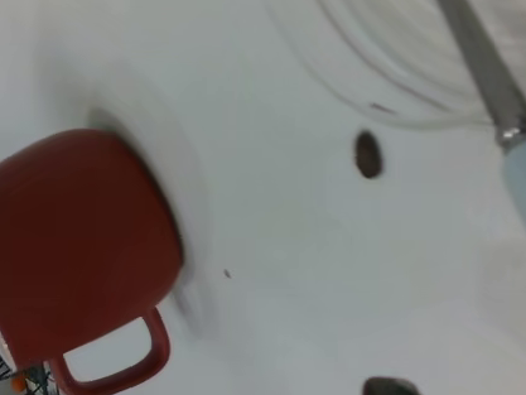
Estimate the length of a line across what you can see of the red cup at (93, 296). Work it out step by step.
Actual size ≈ 12.6 cm
Edges: (12, 156), (142, 382)
Apparent size = √((142 − 12)² + (382 − 156)²) = 261 px
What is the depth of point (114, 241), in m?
0.320
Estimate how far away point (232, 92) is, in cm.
24.1
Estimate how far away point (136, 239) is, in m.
0.325
